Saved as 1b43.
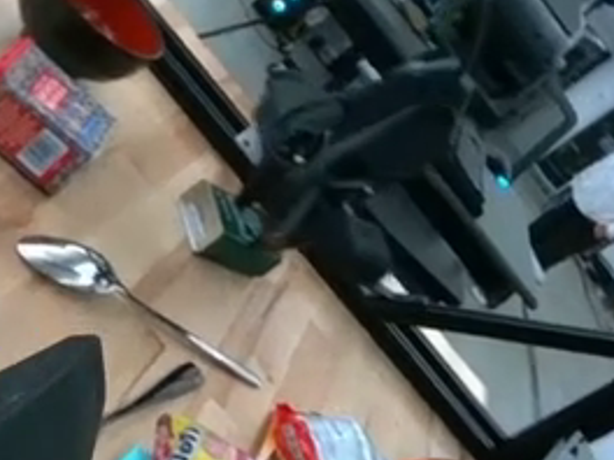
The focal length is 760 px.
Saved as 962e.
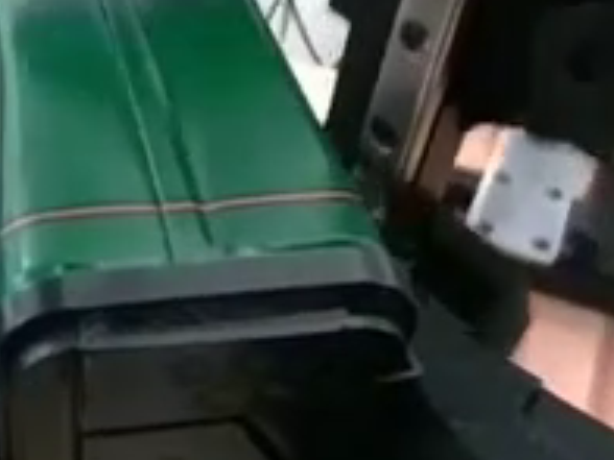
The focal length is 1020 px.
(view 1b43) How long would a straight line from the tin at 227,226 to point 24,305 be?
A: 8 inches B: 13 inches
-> A: 8 inches
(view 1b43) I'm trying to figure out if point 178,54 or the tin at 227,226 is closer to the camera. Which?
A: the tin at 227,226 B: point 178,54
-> A: the tin at 227,226
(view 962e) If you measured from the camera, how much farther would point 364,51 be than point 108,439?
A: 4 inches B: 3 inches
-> A: 4 inches
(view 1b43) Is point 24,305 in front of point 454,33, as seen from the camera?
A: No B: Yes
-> B: Yes
